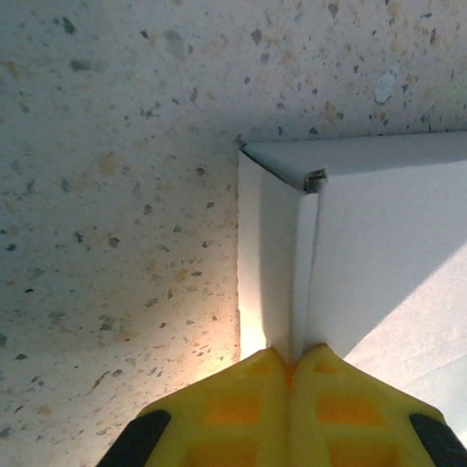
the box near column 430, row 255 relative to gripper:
Right by 3.7 cm; up by 2.2 cm; forward by 1.9 cm.
